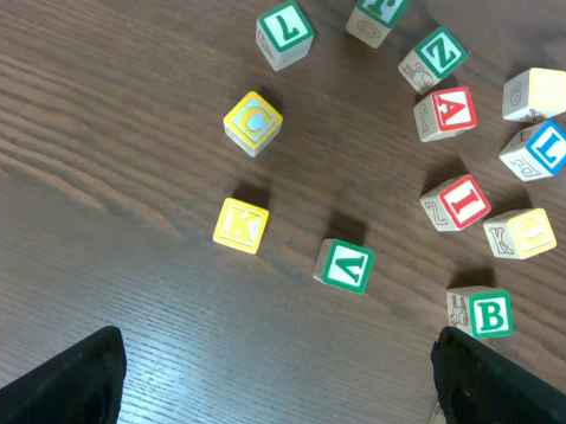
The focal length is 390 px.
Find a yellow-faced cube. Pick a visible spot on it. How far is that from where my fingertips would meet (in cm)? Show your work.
Where the fingertips would meet: pixel (272, 349), depth: about 9.5 cm
Yellow-faced cube: pixel (253, 120), depth: about 25.7 cm
Ahead = object depth - fingertip depth = 25.7 - 9.5 = 16.2 cm
Right of the fingertips: about -1.4 cm
Down from the fingertips: about -9.6 cm
Distance = sqrt(ahead^2 + right^2 + down^2) = sqrt(16.2^2 + (-1.4)^2 + (-9.6)^2) = 18.9 cm
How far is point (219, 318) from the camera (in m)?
0.276
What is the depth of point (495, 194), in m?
0.299
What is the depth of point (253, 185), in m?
0.284
